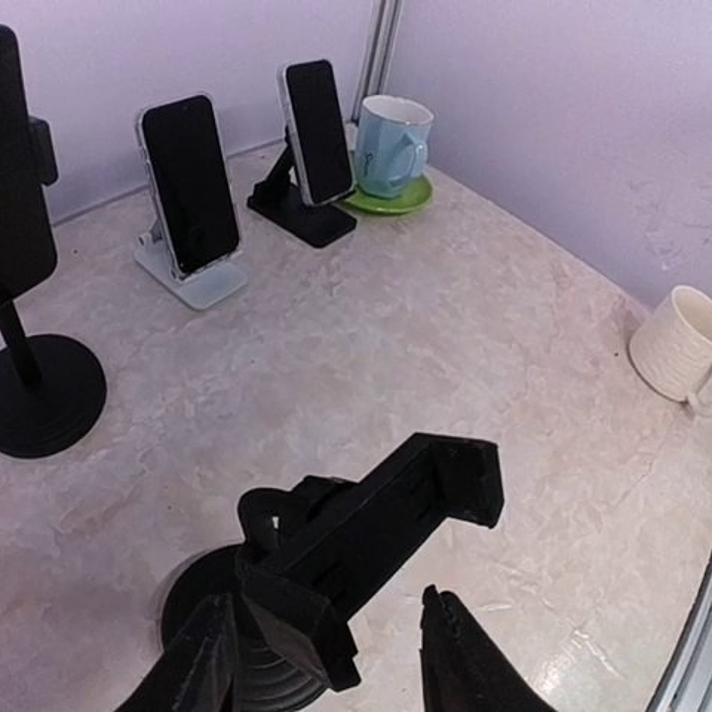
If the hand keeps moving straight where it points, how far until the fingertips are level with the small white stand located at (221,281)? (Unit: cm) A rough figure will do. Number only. 40
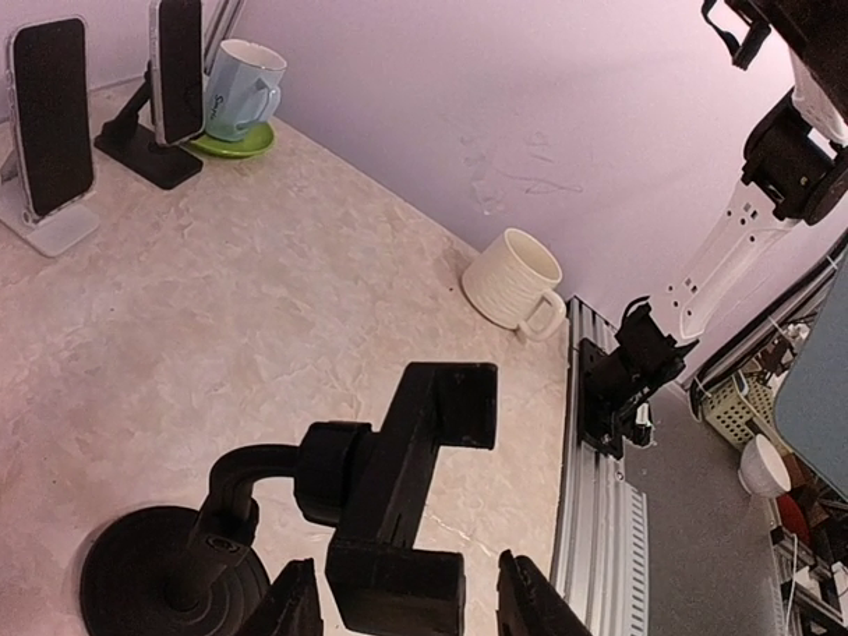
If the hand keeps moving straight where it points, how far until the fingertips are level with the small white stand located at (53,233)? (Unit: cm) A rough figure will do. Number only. 27
